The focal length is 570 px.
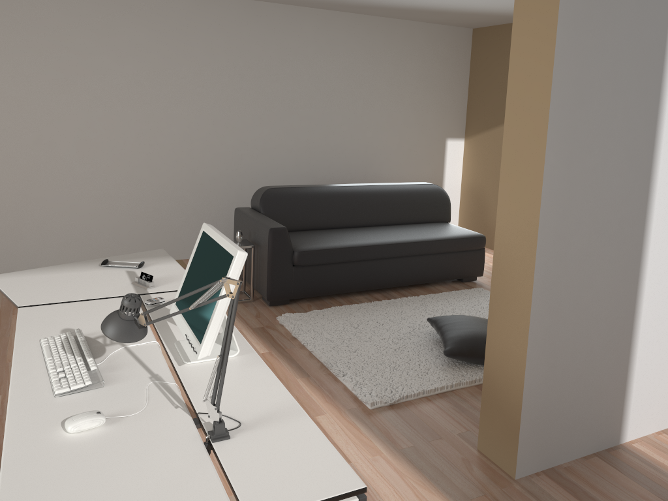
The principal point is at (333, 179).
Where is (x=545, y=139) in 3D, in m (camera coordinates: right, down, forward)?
(0.87, -0.16, 2.37)

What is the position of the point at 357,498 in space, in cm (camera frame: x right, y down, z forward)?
(6, 78, 141)

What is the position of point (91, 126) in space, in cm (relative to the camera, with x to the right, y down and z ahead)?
(-223, -49, 526)

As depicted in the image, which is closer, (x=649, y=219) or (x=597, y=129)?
(x=597, y=129)

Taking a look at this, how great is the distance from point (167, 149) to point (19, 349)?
3.68 m

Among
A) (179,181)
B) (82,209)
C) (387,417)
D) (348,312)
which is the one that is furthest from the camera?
(179,181)

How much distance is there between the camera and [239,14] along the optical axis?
574 cm

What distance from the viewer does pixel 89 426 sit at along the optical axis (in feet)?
5.18

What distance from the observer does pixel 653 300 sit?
9.30ft

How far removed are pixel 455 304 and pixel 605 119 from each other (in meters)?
2.58

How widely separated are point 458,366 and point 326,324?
1.02m

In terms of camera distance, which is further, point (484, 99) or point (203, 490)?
point (484, 99)

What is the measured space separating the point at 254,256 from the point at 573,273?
8.84 ft

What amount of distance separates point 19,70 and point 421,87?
13.8 feet

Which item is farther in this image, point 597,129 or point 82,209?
point 82,209

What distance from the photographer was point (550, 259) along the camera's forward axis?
97.0 inches

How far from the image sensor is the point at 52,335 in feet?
7.19

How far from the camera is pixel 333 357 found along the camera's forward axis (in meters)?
3.64

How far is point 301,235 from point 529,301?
279cm

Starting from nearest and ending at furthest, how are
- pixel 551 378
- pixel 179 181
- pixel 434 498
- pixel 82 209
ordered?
pixel 434 498 < pixel 551 378 < pixel 82 209 < pixel 179 181

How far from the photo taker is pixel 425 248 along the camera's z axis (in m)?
5.11

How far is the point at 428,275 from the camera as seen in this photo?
17.1 feet

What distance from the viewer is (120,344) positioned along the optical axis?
84.3 inches
